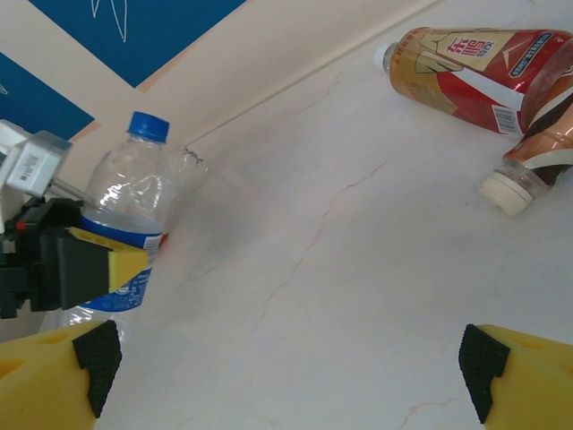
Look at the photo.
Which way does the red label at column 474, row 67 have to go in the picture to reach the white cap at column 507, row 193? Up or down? Down
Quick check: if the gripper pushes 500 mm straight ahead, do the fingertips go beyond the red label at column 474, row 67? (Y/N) Y
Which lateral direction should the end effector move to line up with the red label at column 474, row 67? Right
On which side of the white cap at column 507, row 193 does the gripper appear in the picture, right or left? Left
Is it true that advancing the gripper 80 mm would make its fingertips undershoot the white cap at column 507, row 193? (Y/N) Y
